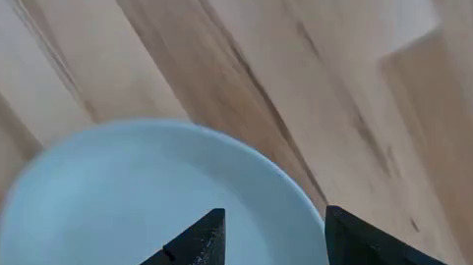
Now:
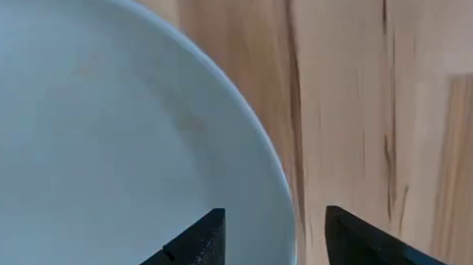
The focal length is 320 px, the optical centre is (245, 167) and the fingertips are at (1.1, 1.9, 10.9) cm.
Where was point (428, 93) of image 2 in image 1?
[367, 76]
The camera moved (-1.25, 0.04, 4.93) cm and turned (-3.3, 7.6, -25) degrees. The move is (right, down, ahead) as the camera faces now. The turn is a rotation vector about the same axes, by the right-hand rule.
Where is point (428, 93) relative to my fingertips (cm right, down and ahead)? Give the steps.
In image 1: (367, 76)
Lens distortion: small
Corrected for the turn = (367, 76) rotated by (3.3, -7.6, 25) degrees = (352, 111)
Parallax in x = 352 - 428 = -76 px
Pixels from centre = 352 - 245 = 107 px
Depth = (focal length * move right - pixels from centre * move ahead) / parallax = (320 * (-1.25) - 107 * 4.93) / (-76) = (-400 - 527.51) / (-76) = -927.51 / (-76) = 12.2 cm
Right of the camera = (x - centre x) * depth / focal length = (428 - 245) * 12.2 / 320 = 7.0 cm
Down from the camera = (y - centre y) * depth / focal length = (93 - 167) * 12.2 / 320 = -2.8 cm
From the fingertips = (right, down, depth) - fingertips = (7.0, -2.8, 12.2) - (1.1, 1.9, 10.9) = (5.9, -4.7, 1.3) cm
Would closing now pinch that exact spot? no
